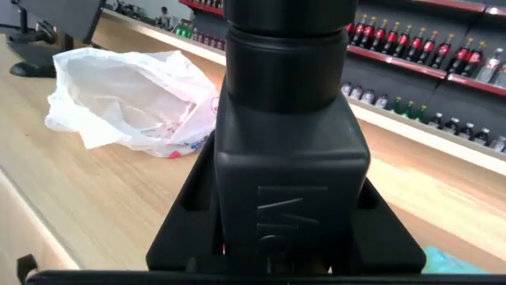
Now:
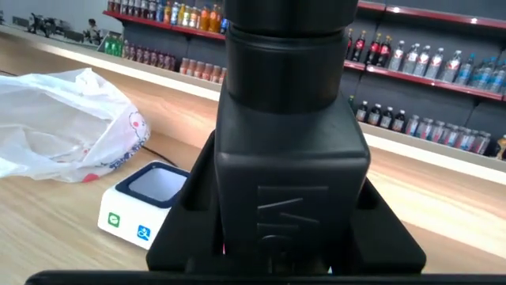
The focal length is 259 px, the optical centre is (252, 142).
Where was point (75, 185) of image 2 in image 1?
[163, 160]
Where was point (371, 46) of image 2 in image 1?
[457, 52]
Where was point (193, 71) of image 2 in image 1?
hidden
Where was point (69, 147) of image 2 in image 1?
[155, 123]
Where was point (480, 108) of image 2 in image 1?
out of view
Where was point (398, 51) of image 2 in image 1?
[492, 60]
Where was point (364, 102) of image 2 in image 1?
[438, 114]
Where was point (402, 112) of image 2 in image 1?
[486, 130]
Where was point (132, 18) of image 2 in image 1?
[203, 7]
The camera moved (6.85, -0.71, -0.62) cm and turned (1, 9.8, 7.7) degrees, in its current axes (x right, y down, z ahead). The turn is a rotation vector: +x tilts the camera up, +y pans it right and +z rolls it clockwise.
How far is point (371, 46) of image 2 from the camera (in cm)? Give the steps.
Match in image 1: (457, 52)
Lens distortion: small
Corrected for the turn = (457, 52) rotated by (-1, -9.8, -7.7) degrees = (381, 45)
Parallax in x = 381 - 371 = 10 px
Pixels from centre = 381 - 252 = 129 px
Depth = (focal length * move right - pixels from centre * move ahead) / parallax = (259 * 6.85 - 129 * (-0.62)) / 10 = (1774.15 - (-79.98)) / 10 = 1854.13 / 10 = 185.4 cm
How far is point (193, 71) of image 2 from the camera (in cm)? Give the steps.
Match in image 1: hidden, so can't triangulate
Depth by eye ≈ 235.5 cm
